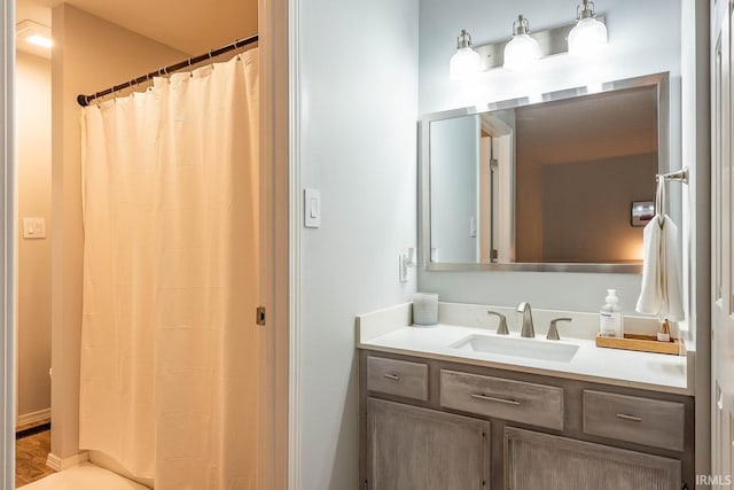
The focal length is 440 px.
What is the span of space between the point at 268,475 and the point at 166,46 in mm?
2656

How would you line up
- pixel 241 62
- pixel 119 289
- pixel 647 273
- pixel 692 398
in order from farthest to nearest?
pixel 119 289 → pixel 241 62 → pixel 647 273 → pixel 692 398

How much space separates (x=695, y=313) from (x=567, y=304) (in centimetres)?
74

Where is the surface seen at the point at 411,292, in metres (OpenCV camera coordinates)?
(0.22, 0.23, 2.19)

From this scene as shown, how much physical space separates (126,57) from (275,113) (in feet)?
5.75

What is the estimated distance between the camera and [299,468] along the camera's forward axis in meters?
1.45

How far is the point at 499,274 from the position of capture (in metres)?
2.05

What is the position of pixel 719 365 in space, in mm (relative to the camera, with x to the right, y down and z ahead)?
(803, 274, 1001)

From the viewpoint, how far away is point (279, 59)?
4.67ft

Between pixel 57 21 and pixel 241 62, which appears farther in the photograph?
pixel 57 21

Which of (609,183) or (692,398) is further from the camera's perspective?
(609,183)

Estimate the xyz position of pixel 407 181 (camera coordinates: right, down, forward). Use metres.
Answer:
(0.20, -0.31, 2.17)

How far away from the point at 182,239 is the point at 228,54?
51.1 inches

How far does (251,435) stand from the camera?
1804mm

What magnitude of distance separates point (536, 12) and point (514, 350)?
1509 mm

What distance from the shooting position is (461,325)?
2.11m

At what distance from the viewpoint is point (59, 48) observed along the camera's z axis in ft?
7.53

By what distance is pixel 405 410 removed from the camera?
1.64 metres

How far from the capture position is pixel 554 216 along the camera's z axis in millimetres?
1922

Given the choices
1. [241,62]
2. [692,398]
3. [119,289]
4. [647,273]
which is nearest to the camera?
[692,398]

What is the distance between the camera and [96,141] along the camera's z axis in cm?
229

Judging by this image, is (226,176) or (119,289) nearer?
(226,176)

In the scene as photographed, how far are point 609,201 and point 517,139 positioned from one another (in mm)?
475
